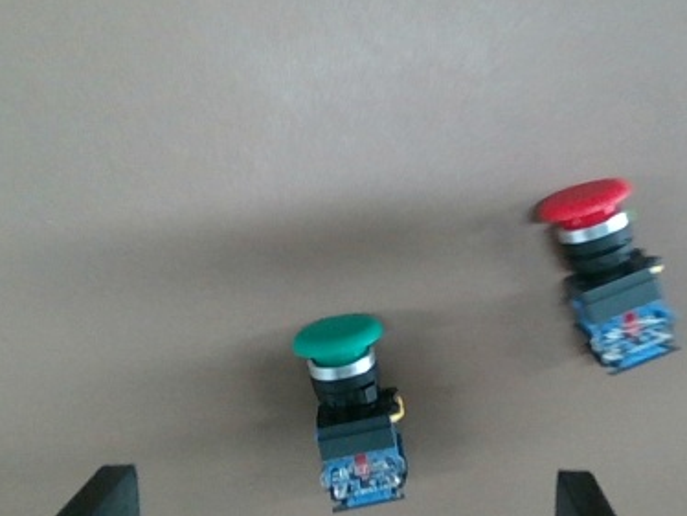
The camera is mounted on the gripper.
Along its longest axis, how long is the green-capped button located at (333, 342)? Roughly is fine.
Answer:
Roughly 4 cm at its longest.
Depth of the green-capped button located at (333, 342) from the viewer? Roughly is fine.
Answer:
I'd estimate 30 cm.
